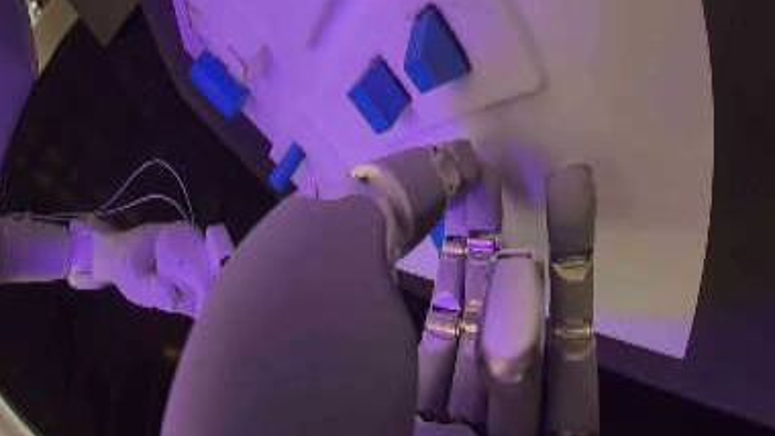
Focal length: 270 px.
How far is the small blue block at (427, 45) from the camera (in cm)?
8.2
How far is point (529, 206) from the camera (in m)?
0.131
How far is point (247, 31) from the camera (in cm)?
15.1
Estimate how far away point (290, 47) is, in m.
0.150
